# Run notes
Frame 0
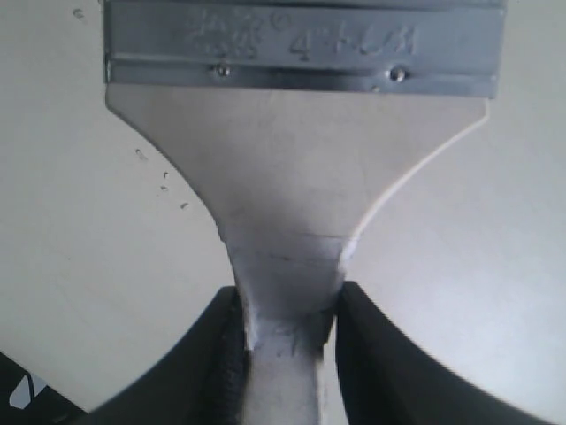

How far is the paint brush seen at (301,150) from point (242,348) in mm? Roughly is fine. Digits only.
51
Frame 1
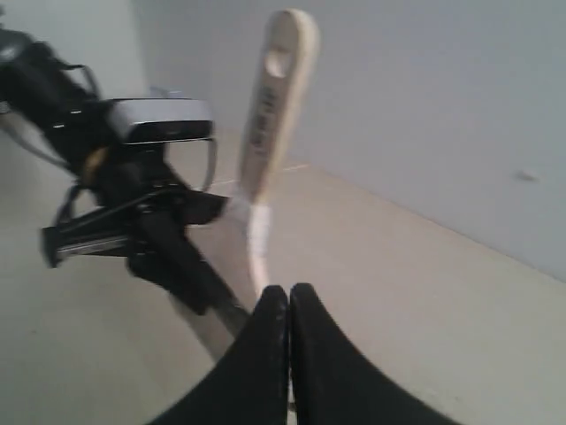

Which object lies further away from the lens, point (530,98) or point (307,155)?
point (307,155)
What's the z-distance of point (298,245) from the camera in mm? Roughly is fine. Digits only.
675
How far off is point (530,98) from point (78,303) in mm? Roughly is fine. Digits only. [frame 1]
621
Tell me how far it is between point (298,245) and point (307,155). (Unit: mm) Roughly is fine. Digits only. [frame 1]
412
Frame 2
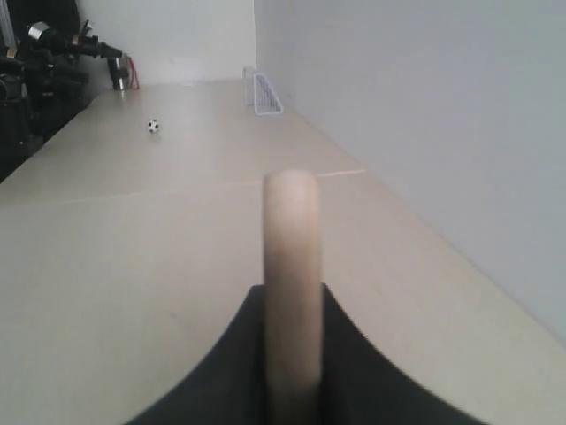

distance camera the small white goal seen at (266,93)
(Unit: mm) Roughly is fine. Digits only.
1400
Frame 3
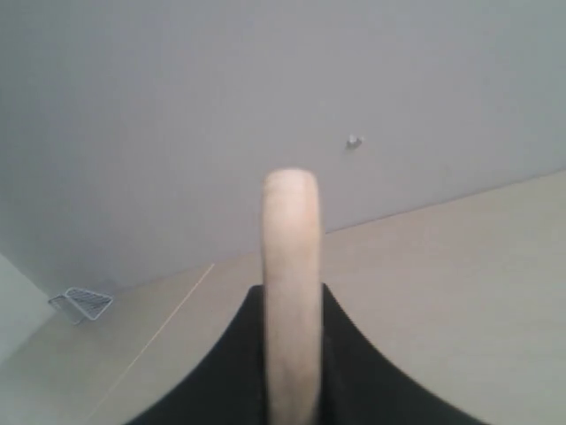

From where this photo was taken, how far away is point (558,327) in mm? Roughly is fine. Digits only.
314
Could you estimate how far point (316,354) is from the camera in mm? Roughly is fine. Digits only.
83
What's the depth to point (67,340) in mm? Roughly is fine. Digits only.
1384
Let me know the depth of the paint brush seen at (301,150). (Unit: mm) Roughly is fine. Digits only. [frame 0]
101
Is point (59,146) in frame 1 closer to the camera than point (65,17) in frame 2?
yes
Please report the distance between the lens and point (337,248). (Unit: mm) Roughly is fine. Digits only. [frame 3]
645
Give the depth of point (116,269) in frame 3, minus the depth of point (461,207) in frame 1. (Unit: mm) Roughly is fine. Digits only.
660
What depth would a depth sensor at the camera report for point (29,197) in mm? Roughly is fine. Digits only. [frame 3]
1317
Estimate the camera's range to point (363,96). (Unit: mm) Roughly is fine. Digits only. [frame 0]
98
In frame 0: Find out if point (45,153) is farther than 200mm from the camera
yes
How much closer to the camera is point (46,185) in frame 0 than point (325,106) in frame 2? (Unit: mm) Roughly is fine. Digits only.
833
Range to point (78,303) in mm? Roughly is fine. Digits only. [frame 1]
551
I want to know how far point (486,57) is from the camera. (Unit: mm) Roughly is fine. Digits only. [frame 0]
96
